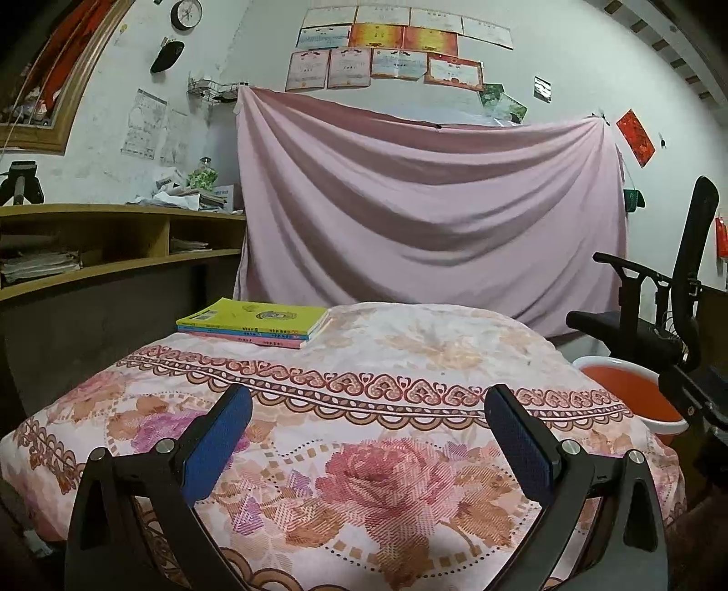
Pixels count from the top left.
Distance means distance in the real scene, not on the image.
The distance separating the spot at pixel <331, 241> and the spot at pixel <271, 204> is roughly 30.1 cm.
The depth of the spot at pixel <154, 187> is 82.4 cm.
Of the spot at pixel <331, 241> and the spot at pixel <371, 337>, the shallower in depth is the spot at pixel <371, 337>.
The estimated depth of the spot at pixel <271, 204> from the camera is 103.6 cm.
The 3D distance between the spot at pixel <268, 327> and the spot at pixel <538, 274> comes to 112.8 cm.
